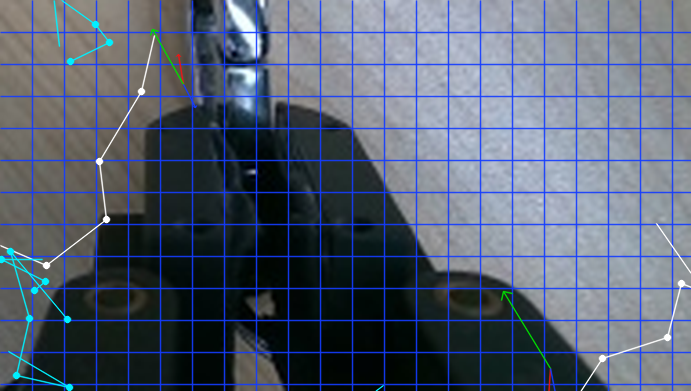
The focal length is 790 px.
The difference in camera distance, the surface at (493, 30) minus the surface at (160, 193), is 4.8 centimeters.
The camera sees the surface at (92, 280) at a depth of 6.9 centimeters.
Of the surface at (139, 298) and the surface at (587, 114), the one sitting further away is the surface at (587, 114).
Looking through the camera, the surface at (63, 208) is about 11.2 centimeters away.
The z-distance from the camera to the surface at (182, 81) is 11.4 centimeters.
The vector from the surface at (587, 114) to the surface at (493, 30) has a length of 2.0 centimeters.
